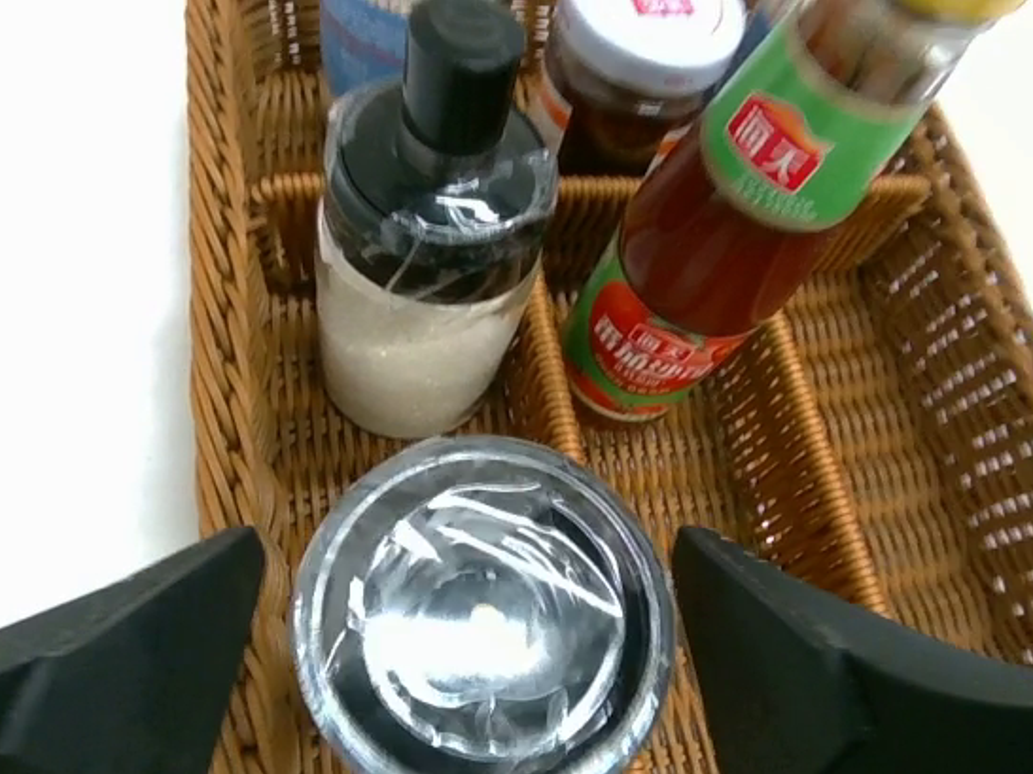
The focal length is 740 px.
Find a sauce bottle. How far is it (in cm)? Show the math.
Position in the image: (731, 224)
Endpoints: (682, 140), (821, 252)
Size in the image = sqrt((821 - 682)**2 + (252 - 140)**2) = 179 px
Actual size ~ 4.3 cm
Depth = focal length * actual size / size in the image = 740 * 4.3 / 179 = 17.8 cm
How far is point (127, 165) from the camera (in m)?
0.300
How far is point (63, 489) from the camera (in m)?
0.250
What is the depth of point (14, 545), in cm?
24.1
